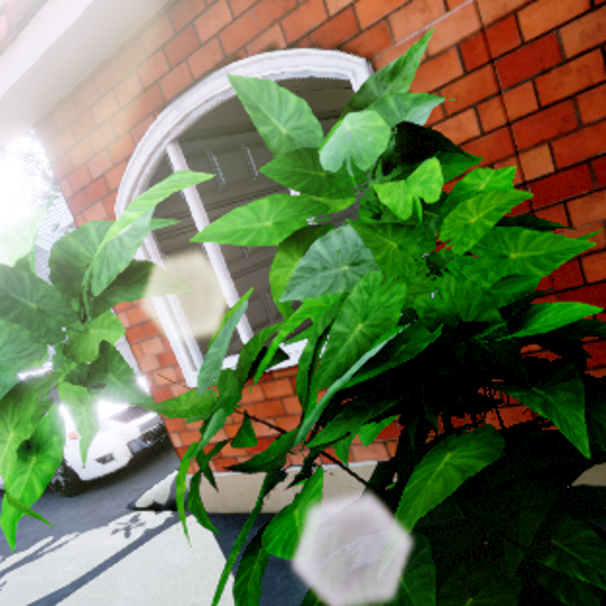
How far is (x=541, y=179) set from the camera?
9.22 ft

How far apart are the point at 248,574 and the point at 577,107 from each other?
7.51ft

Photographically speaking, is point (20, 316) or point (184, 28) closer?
point (20, 316)

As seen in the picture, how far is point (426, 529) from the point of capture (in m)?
1.24

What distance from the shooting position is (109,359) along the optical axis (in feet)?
5.31

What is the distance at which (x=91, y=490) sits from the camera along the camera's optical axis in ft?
21.7

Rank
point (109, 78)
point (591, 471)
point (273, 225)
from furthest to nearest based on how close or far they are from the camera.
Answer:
1. point (109, 78)
2. point (591, 471)
3. point (273, 225)

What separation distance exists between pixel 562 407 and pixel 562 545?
279 millimetres

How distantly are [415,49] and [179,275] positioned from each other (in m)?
3.39

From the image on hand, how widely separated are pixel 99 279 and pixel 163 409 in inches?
13.3

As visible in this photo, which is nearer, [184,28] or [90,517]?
[184,28]

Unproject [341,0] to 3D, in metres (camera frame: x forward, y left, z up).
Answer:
(3.08, -0.16, 1.32)

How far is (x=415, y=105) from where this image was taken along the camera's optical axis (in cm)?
175

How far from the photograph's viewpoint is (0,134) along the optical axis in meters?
4.37

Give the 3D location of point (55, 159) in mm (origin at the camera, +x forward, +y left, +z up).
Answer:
(4460, 1755, 972)

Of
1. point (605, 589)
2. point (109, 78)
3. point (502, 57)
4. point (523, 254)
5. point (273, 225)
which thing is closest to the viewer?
point (605, 589)

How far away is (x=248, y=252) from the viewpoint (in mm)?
5747

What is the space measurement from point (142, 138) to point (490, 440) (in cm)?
333

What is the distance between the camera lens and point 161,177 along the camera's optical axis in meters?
5.13

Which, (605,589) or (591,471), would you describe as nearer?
(605,589)

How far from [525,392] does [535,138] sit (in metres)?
1.99

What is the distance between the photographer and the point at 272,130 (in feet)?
6.14

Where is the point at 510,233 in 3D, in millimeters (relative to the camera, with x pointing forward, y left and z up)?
(1153, -358, 111)
